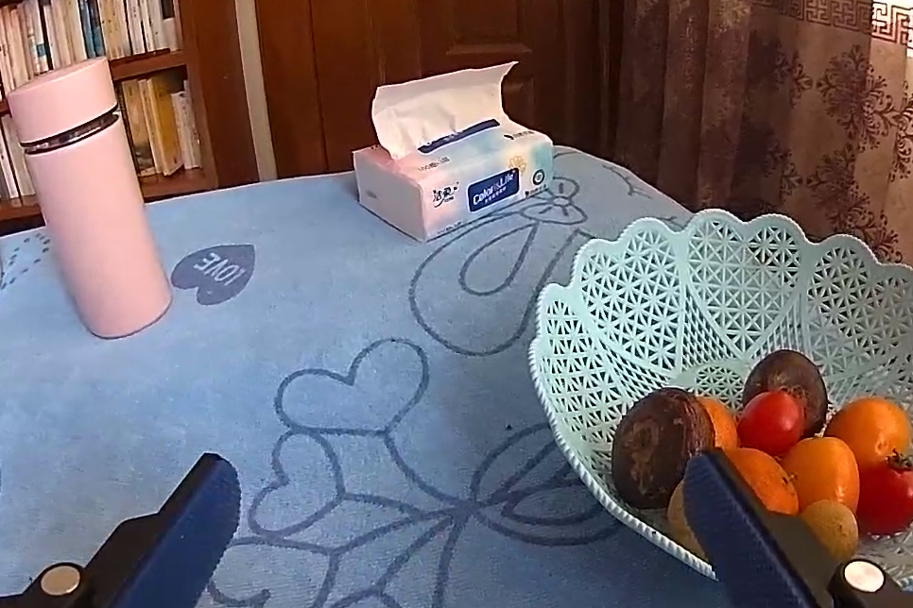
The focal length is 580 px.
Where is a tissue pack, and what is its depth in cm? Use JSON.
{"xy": [448, 162], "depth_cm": 38.6}
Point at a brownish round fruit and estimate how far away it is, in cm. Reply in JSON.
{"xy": [668, 427], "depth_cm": 17.6}
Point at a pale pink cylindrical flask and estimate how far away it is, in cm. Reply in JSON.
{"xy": [65, 115], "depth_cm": 24.0}
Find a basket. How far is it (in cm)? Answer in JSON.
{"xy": [658, 307], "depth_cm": 28.2}
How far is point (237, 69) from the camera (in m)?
1.136
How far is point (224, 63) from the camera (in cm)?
107.5
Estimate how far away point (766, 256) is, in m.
0.282
